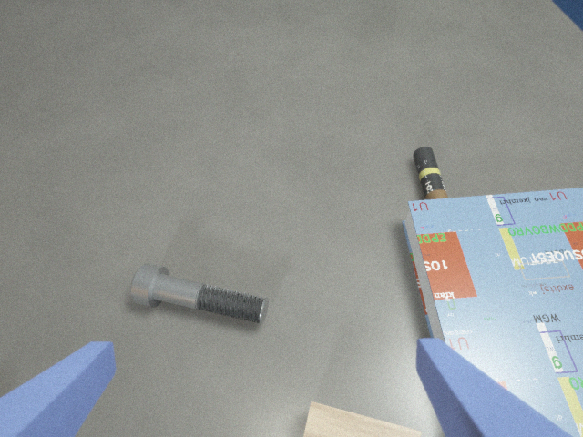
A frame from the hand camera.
Which is farther from the spot the photo was taken from, the bolt at column 194, row 295 or the battery at column 429, row 174?
Answer: The battery
Say the depth of the spot at column 259, row 366. Measure in cm.
Answer: ~23.9 centimeters
how far away is the spot at column 551, row 175 from the camera in this shot
Measure in cm.
Answer: ~30.3 centimeters
Need to know if the spot at column 456, row 289 is further from the camera than the spot at column 50, row 85. (Y/N)
Answer: N
Is the spot at column 573, row 246 nearer to the point the photo was taken from than the spot at column 419, row 157? (Y/N)
Answer: Y
For the log: distance between the battery at column 429, row 174 and the bolt at column 194, row 295? Measure in cm.
Answer: ~17.5 centimeters
From this vantage point, how far off is the spot at column 372, row 396? Measure in cm.
Answer: ~22.7 centimeters
Measure how far the spot at column 50, row 85 and the spot at column 551, row 175 are from each other. Measure in cm.
Answer: ~42.5 centimeters
